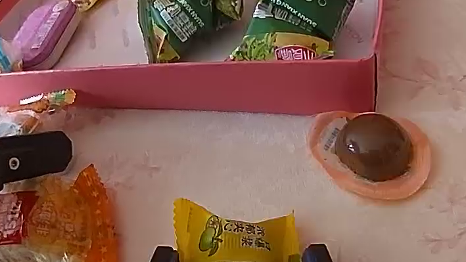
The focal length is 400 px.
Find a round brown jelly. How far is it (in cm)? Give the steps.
Pixel: (372, 143)
Edge pixels: (344, 126), (407, 169)
Apparent size = sqrt((407 - 344)**2 + (169 - 126)**2) = 76 px
Actual size ~ 2.8 cm
Depth = focal length * actual size / apparent size = 400 * 2.8 / 76 = 14.7 cm
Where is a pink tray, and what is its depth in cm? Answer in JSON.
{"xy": [321, 84], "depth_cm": 14.7}
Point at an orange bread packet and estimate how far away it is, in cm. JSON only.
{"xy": [54, 226], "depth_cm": 14.0}
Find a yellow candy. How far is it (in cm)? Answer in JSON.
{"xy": [259, 256], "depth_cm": 11.6}
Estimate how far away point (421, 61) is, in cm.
17.2
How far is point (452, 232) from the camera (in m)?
0.122
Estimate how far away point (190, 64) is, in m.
0.154
